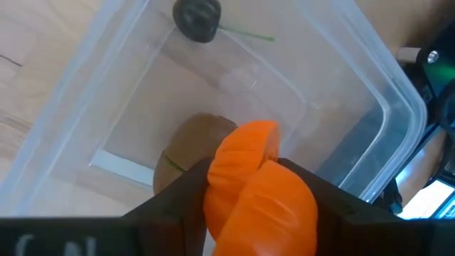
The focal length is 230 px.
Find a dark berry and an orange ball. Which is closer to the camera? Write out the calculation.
Dark berry: at (197, 16), depth ≈ 13.6 cm
Orange ball: at (259, 185), depth ≈ 6.7 cm
Depths: 6.7 < 13.6
Closer to the camera: orange ball
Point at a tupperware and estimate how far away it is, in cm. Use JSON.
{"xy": [370, 93], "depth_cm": 20.6}
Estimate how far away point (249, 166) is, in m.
0.07
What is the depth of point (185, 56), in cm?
14.2
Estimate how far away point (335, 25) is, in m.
0.17
